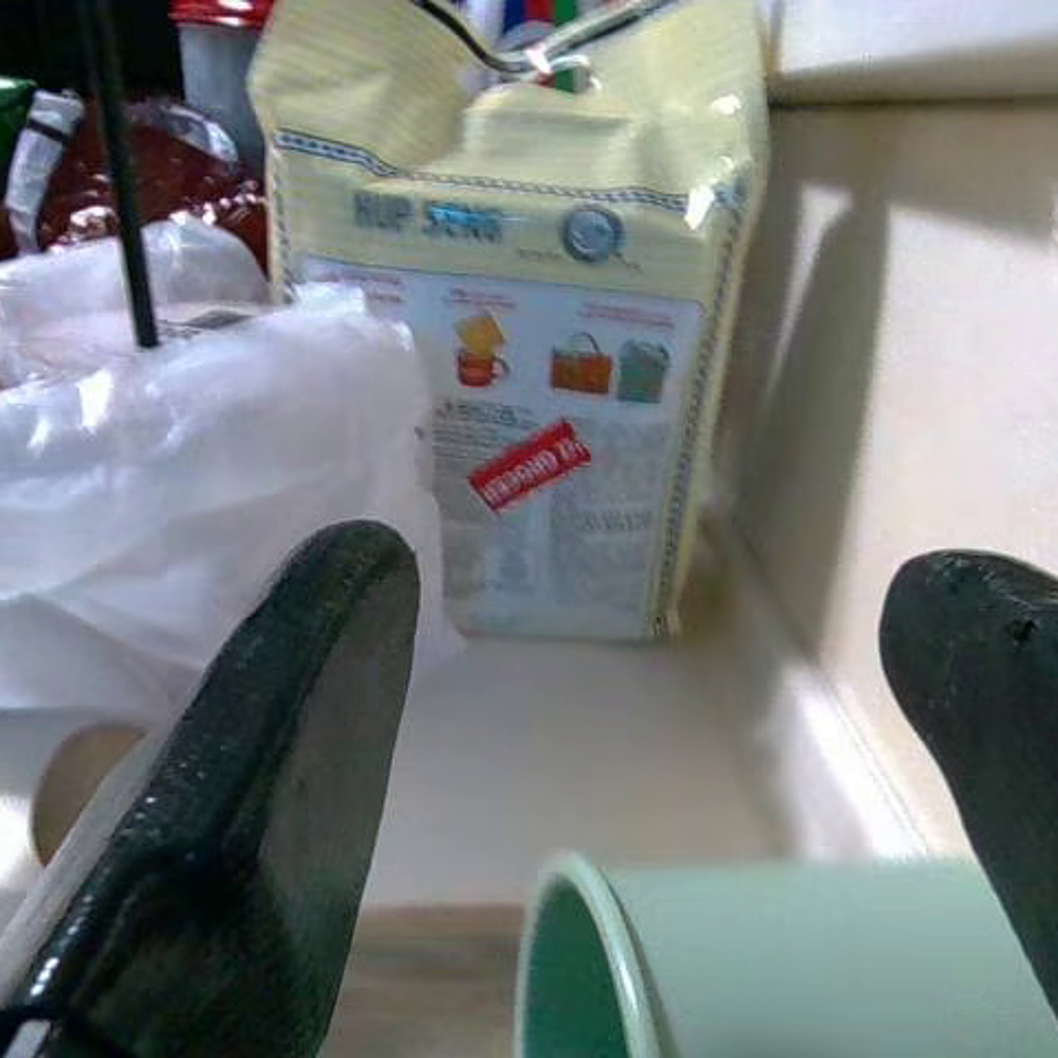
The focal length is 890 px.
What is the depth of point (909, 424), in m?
0.242
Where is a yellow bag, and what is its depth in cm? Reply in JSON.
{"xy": [525, 331], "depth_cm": 28.2}
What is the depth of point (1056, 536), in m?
0.177
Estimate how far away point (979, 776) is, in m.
0.086
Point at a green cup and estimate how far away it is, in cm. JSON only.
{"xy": [812, 962], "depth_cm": 13.3}
